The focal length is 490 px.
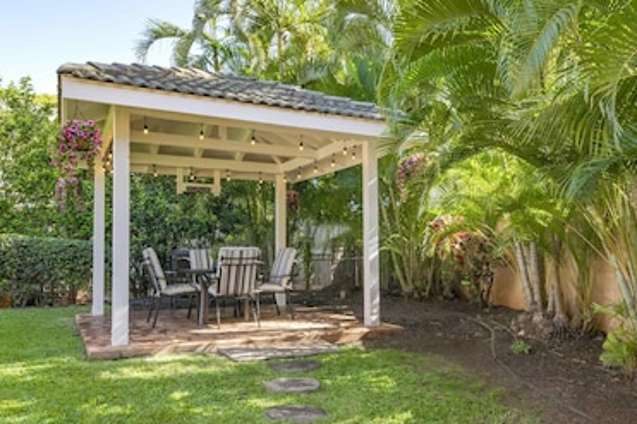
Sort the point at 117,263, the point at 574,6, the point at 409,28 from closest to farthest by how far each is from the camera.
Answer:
the point at 574,6 → the point at 409,28 → the point at 117,263

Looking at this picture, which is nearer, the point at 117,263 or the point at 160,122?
the point at 117,263

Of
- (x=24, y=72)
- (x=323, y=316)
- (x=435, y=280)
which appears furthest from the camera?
(x=24, y=72)

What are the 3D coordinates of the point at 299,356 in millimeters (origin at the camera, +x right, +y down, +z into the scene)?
(-223, 1706, 5720)

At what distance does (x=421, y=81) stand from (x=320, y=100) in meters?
2.40

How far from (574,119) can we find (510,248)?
356cm

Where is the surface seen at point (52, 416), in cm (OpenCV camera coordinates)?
(-202, 155, 365)

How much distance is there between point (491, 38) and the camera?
15.4ft

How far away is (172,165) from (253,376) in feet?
19.0

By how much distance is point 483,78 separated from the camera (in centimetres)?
481

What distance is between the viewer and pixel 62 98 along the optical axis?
5.78 metres

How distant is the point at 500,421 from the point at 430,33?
11.0 feet

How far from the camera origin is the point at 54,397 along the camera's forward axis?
411 centimetres

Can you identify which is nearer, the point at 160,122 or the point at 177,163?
the point at 160,122

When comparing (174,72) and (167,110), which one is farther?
(174,72)

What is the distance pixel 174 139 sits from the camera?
7764 mm

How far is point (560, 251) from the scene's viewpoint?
20.2 ft

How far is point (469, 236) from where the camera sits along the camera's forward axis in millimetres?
8307

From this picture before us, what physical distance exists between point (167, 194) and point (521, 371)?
9.04 metres

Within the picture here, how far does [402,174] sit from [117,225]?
16.2 ft

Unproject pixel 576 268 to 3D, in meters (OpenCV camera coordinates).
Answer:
(3.20, 0.71, 6.11)

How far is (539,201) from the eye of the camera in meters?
5.53

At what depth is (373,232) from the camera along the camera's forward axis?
7203mm
